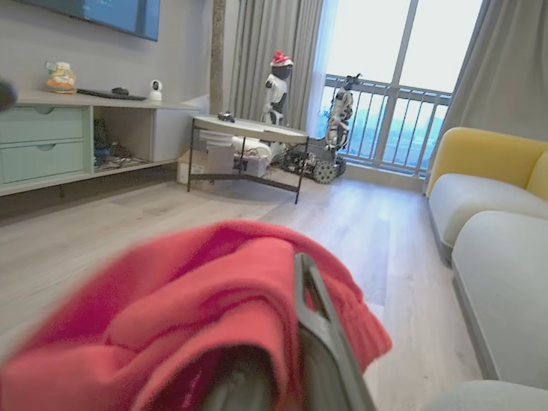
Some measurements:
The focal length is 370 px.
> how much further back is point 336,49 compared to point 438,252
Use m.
By about 1.80m.
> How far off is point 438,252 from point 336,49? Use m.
Just about 2.60m.
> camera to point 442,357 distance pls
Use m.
I'd say 1.08m.
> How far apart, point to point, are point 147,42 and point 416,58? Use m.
It's about 2.47m.
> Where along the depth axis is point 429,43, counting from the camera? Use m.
It's 3.47m away.
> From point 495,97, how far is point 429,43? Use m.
It's about 0.83m.
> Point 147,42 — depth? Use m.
Approximately 2.58m.
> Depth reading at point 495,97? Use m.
I'd estimate 3.12m.
